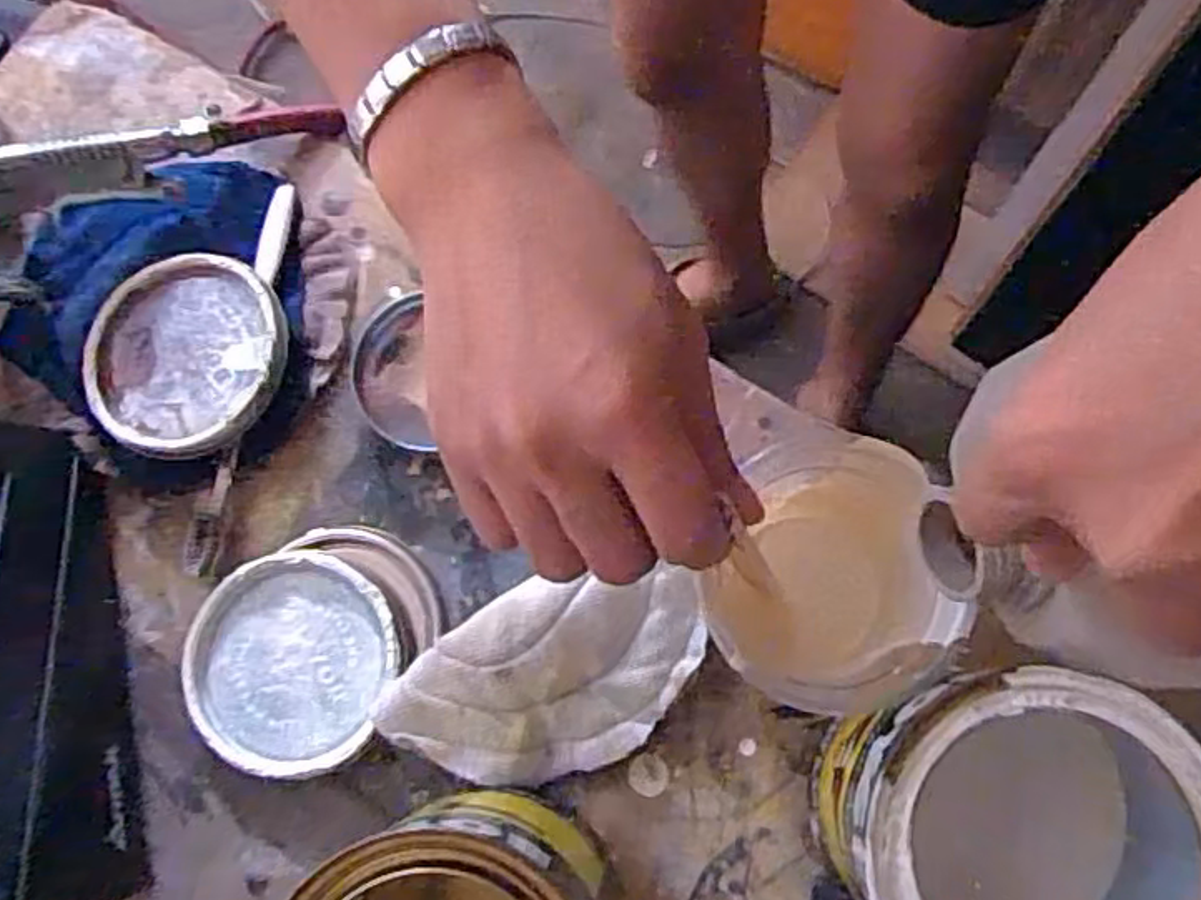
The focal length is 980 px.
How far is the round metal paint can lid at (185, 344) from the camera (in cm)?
44.7
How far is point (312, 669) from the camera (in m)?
0.412
